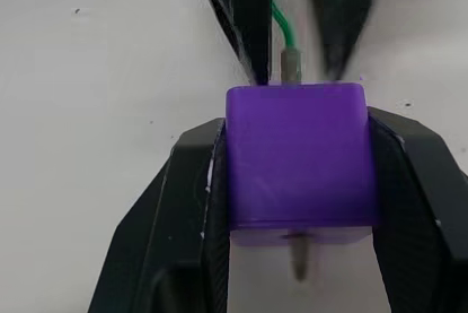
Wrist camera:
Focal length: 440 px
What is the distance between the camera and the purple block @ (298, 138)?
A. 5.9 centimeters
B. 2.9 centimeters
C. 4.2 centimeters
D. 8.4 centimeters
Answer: D. 8.4 centimeters
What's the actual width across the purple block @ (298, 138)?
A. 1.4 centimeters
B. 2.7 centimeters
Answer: B. 2.7 centimeters
